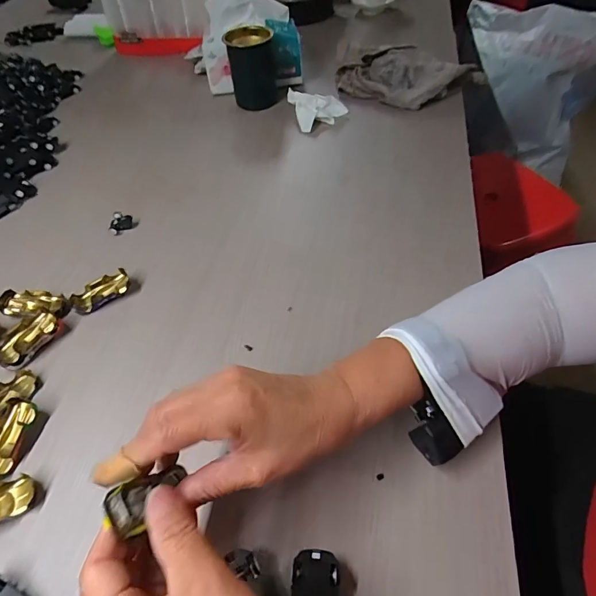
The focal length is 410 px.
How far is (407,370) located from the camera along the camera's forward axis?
0.939 feet

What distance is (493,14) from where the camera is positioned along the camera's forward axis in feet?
3.486

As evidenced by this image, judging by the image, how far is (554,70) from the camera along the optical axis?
95.4cm

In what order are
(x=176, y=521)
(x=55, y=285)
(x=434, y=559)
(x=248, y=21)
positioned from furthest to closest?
(x=248, y=21)
(x=55, y=285)
(x=434, y=559)
(x=176, y=521)

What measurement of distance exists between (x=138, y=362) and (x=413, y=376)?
0.274m

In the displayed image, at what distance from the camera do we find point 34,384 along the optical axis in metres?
0.373

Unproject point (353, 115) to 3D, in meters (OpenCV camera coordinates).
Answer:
(0.087, -0.282, 0.638)

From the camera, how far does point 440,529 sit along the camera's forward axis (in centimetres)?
29.1

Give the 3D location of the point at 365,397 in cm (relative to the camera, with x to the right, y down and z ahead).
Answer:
(4.4, 6.5, 27.0)

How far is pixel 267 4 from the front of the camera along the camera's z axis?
0.649m

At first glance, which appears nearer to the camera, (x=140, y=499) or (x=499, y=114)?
(x=140, y=499)

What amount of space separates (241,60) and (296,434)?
1.926 ft

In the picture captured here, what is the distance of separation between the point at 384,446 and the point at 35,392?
30.9cm

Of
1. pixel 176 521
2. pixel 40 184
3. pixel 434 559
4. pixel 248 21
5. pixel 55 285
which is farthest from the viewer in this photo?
pixel 248 21

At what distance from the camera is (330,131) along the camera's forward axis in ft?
2.055

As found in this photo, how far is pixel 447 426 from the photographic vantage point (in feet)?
0.981

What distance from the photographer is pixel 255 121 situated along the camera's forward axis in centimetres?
66.7

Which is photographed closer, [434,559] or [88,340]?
[434,559]

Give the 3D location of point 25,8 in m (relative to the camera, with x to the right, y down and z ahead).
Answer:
(-0.704, -0.749, 1.066)

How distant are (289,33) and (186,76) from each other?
220 mm

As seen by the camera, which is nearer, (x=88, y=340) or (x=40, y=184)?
(x=88, y=340)

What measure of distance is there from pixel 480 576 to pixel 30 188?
66.3 cm

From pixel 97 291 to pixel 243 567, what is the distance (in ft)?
1.016
